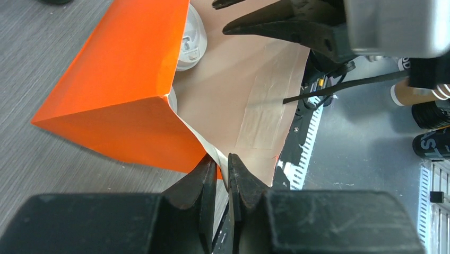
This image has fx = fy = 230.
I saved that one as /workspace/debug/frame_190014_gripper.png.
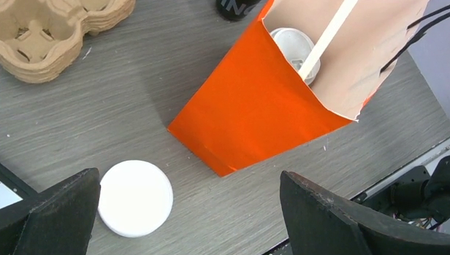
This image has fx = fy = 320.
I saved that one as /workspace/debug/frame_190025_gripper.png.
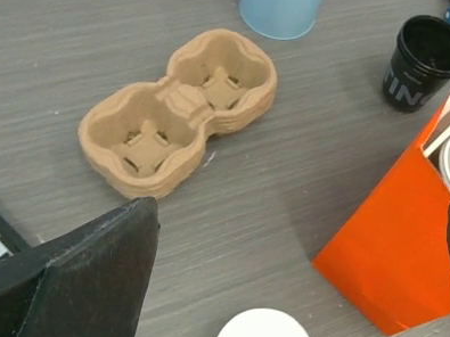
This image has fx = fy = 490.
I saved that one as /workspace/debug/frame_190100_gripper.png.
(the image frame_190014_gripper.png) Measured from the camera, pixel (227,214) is 0.378 meters away.
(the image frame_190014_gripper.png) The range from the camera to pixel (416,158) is 0.597 meters.
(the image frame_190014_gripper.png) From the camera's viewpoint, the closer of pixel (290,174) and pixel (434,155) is pixel (290,174).
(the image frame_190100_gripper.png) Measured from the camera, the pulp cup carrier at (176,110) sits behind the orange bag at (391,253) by 0.131 meters.
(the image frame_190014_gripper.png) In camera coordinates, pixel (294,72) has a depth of 0.202 meters.
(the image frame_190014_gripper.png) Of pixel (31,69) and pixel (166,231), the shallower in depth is pixel (166,231).
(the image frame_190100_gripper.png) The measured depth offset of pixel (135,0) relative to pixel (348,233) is 0.252 meters.
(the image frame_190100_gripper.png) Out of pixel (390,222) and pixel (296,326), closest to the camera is pixel (390,222).
